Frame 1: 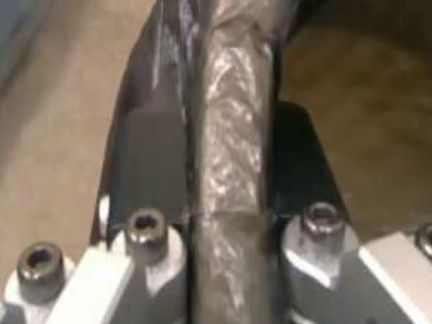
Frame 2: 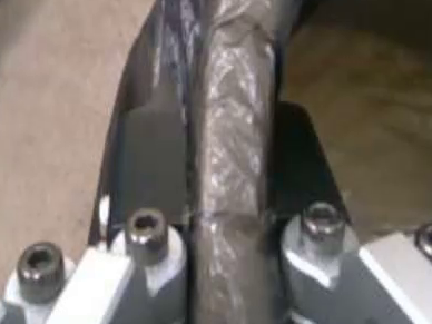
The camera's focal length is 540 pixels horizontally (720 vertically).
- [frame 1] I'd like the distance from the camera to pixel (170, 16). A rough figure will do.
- 6in
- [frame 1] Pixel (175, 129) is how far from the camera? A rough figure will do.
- 5in
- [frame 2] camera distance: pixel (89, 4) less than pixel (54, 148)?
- no
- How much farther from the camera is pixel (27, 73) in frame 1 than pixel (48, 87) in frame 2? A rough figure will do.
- 5in
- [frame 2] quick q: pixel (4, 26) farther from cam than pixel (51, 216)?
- yes
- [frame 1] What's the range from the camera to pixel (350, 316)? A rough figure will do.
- 4in
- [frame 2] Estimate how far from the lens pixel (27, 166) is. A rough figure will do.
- 26in
